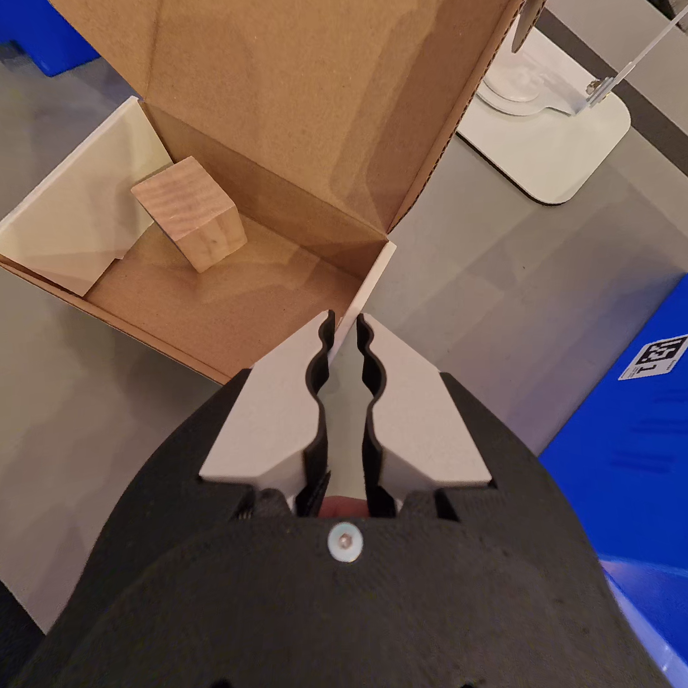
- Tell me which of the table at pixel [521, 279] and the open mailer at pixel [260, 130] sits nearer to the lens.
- the open mailer
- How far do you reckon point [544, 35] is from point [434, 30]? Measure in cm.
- around 29.7 cm
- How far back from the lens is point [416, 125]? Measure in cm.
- around 13.0 cm
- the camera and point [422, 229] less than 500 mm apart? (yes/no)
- yes
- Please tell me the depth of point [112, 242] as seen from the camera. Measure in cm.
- around 17.2 cm
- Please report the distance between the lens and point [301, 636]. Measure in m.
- around 0.040 m
